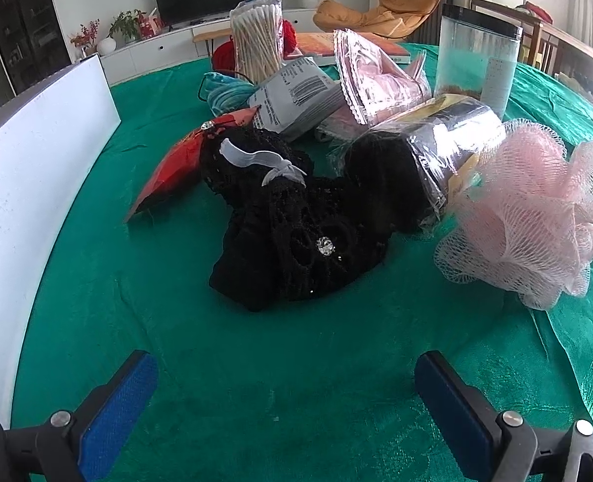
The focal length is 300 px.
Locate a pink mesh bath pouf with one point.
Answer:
(532,217)

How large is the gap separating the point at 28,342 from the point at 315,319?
0.568 ft

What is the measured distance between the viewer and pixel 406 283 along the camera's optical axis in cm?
14.1

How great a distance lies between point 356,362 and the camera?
116 millimetres

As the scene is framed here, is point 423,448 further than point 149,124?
No

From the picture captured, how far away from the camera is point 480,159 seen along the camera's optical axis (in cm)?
12.8

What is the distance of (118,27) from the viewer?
1.93 metres

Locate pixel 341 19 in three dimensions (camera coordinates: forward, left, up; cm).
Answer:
(169.2, -32.6, 154.7)

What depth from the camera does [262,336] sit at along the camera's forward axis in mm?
127

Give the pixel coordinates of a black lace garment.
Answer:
(290, 232)

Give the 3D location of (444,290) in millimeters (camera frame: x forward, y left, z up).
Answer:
(136, -73, -23)

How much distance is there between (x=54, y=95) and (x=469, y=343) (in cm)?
33.8

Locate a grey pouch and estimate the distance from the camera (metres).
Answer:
(295, 99), 0.209 metres

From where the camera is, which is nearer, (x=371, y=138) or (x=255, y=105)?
(x=371, y=138)

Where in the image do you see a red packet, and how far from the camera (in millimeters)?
(177,163), 185 millimeters

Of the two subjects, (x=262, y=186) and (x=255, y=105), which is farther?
(x=255, y=105)

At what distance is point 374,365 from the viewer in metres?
0.12

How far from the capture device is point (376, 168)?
138 millimetres

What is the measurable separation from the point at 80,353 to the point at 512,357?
0.21 meters

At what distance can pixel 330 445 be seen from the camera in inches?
3.70

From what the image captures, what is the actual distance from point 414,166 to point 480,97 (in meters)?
0.20
